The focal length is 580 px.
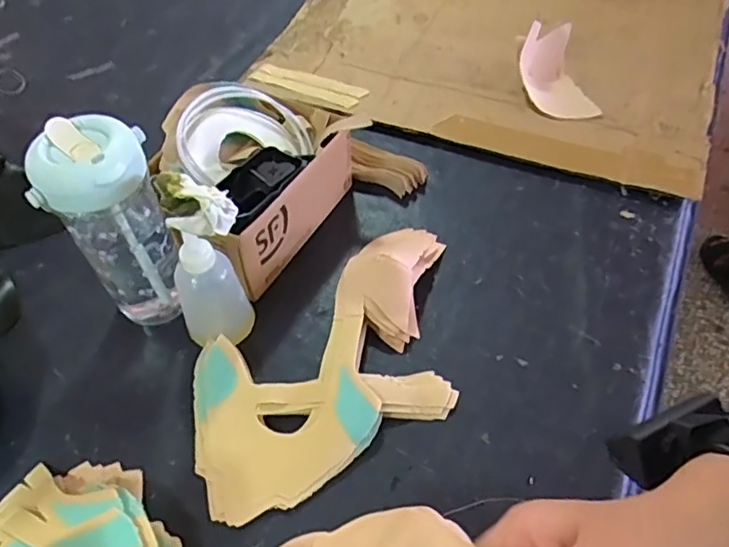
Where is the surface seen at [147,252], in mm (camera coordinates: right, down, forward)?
(-210, -20, 567)

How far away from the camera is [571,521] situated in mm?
266

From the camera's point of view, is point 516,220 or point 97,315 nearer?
point 97,315

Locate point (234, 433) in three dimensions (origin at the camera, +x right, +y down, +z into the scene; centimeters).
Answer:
(-11.6, 14.4, 52.5)

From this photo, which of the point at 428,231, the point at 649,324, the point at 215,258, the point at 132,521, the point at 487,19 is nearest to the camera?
the point at 132,521

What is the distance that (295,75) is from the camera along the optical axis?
0.862 m

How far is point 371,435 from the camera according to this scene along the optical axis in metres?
0.521

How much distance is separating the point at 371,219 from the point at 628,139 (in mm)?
343

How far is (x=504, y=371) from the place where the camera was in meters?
0.565

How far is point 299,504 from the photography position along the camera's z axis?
493 millimetres

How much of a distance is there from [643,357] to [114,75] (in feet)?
2.683

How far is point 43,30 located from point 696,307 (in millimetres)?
1581

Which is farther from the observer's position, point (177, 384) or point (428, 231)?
point (428, 231)

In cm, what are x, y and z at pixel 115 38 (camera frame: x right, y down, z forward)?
(-40.5, -38.2, 95.1)

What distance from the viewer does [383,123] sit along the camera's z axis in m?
0.787

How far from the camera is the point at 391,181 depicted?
713mm

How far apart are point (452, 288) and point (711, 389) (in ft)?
3.596

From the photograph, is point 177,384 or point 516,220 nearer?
point 177,384

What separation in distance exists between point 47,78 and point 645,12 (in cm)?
93.9

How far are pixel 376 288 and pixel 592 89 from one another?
17.22 inches

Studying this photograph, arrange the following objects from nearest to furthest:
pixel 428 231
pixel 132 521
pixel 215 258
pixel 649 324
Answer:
pixel 132 521 → pixel 215 258 → pixel 649 324 → pixel 428 231

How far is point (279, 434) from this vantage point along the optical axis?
524 millimetres

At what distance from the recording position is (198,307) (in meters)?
0.552
